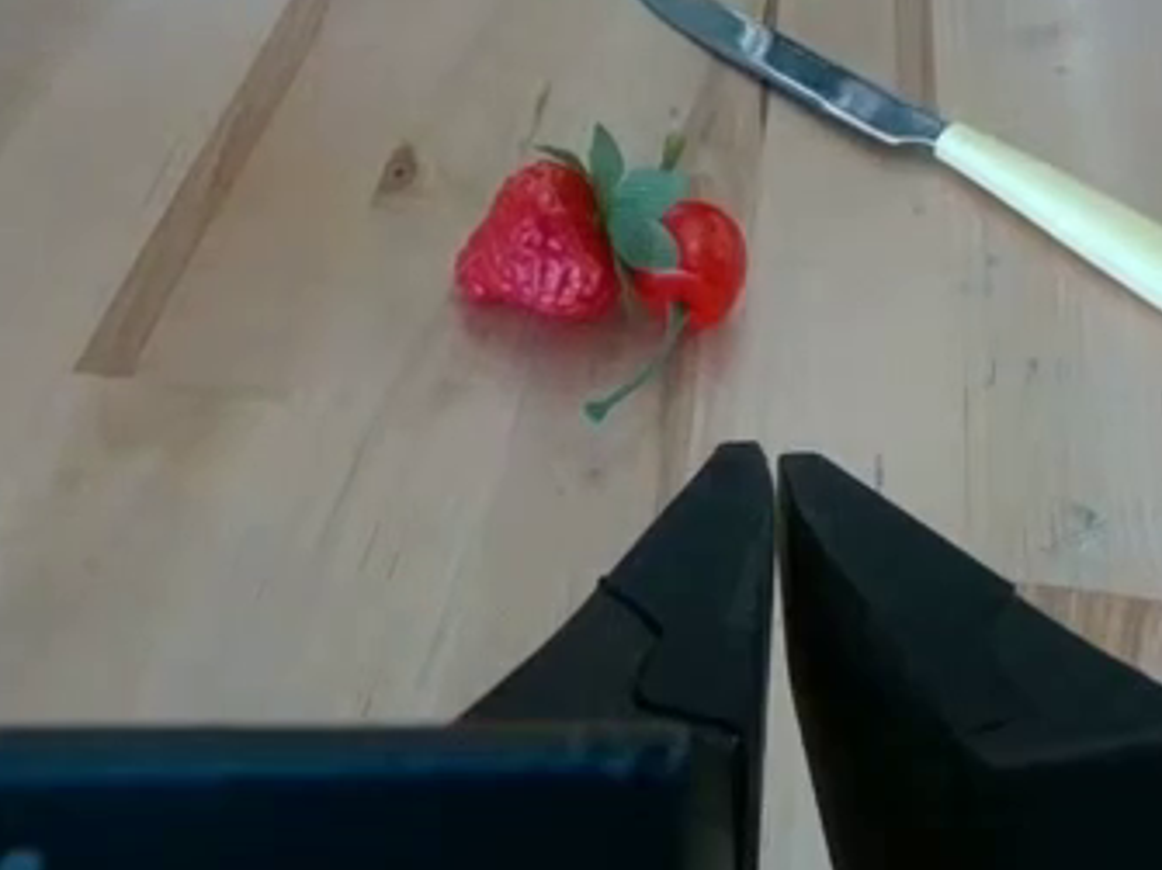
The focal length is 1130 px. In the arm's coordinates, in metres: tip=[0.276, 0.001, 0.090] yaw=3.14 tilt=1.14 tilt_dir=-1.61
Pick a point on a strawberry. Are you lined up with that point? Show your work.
Strawberry: pixel (539, 247)
Where the gripper would land if lowered vertically: (697, 834)
Offset right in the picture ≈ -0.032 m
Offset up in the picture ≈ 0.100 m
Picture right, in the arm's axes = (cos(yaw), sin(yaw)) = (cos(3.14), sin(3.14)) = (-1.000, 0.002)
Picture up, in the arm's axes = (-sin(yaw), cos(yaw)) = (-0.002, -1.000)
Move = offset right · picture right + offset up · picture up = -0.032 · (-1.000, 0.002) + 0.100 · (-0.002, -1.000) = (0.032, -0.100) m
New position = tip + move = (0.276, 0.001) + (0.032, -0.100) = (0.308, -0.099) m
Distance to move = √(0.032² + (-0.100)²) = 0.105 m
Lined up (within 0.02 m)? 0.105 ≥ 0.02, so no
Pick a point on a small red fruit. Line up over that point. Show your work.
Small red fruit: pixel (702, 258)
Where the gripper would land if lowered vertically: (697, 834)
Offset right in the picture ≈ 0.000 m
Offset up in the picture ≈ 0.102 m
Picture right, in the arm's axes = (cos(yaw), sin(yaw)) = (cos(3.14), sin(3.14)) = (-1.000, 0.002)
Picture up, in the arm's axes = (-sin(yaw), cos(yaw)) = (-0.002, -1.000)
Move = offset right · picture right + offset up · picture up = 0.000 · (-1.000, 0.002) + 0.102 · (-0.002, -1.000) = (0.000, -0.102) m
New position = tip + move = (0.276, 0.001) + (0.000, -0.102) = (0.276, -0.101) m
Distance to move = √(0.000² + (-0.102)²) = 0.102 m
Lined up before moving (within 0.02 m)? 0.102 ≥ 0.02, so no
